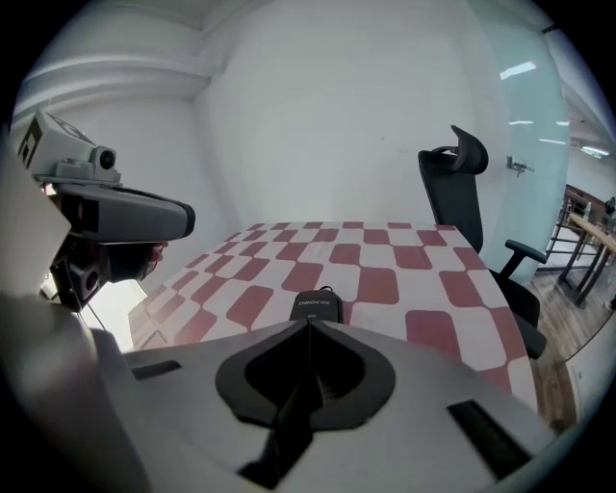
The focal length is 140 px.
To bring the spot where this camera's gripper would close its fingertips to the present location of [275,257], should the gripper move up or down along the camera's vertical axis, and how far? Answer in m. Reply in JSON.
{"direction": "up", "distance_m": 0.027}

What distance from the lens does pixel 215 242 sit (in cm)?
136.3

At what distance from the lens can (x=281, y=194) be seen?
3.620ft

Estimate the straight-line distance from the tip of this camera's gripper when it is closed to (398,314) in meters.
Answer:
0.15

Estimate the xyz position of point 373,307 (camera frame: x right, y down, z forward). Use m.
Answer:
(0.092, 0.087, 0.190)

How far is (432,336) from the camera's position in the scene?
0.13m

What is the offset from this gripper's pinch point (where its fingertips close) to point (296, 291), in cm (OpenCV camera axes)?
(-1.5, 2.4, 14.0)

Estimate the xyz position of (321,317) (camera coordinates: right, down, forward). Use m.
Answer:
(0.013, 0.072, 0.140)

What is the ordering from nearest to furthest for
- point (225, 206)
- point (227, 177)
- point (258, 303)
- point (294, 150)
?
1. point (258, 303)
2. point (294, 150)
3. point (227, 177)
4. point (225, 206)

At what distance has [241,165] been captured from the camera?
1.07 m

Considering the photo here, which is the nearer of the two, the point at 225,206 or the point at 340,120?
the point at 340,120

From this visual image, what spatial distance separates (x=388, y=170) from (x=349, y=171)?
0.794ft

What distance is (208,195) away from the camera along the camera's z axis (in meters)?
1.24

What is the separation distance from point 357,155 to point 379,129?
0.680ft

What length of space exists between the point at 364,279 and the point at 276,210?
1089 millimetres

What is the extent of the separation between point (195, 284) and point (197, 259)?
0.563ft

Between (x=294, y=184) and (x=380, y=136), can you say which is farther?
(x=294, y=184)

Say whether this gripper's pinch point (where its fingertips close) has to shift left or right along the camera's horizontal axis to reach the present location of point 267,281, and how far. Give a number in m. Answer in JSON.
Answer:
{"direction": "left", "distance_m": 0.079}

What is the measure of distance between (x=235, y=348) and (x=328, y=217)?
3.499ft

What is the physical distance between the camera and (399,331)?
150mm

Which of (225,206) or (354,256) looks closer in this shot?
(354,256)

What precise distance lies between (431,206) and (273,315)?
1.806 feet

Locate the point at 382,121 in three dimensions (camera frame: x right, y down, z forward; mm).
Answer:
(422, -726, 633)

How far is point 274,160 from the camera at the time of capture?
38.19 inches

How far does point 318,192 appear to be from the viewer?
1.00 metres

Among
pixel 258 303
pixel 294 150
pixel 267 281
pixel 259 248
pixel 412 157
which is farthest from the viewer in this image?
pixel 294 150

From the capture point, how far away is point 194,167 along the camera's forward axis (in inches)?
41.80
